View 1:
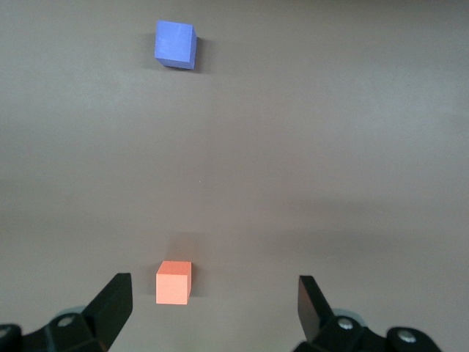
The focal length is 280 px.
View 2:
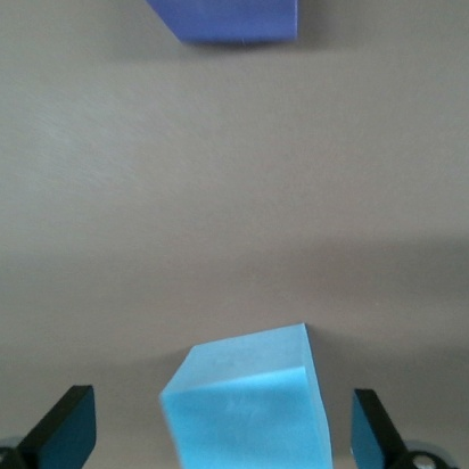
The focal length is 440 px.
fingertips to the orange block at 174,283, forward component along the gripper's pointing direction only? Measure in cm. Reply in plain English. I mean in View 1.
36.8 cm or so.
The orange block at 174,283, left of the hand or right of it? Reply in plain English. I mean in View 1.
For the orange block at 174,283, it's left.
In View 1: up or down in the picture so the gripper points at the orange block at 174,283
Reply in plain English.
Down, toward the orange block at 174,283.
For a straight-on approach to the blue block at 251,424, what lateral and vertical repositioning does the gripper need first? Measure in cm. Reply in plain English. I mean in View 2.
Needs 0.9 cm right and 1.2 cm down to point at the blue block at 251,424.
